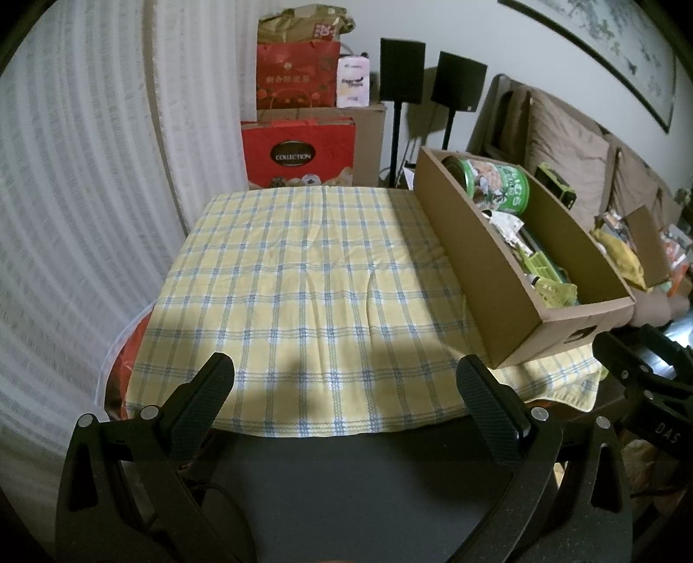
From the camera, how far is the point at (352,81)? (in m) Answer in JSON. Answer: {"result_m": 0.576}
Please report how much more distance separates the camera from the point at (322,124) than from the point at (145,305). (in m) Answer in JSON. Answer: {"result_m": 0.165}
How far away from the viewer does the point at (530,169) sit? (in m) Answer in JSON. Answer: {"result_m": 0.720}
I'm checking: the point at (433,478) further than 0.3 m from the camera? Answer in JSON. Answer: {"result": false}
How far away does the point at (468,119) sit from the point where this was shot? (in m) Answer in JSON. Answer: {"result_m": 0.889}
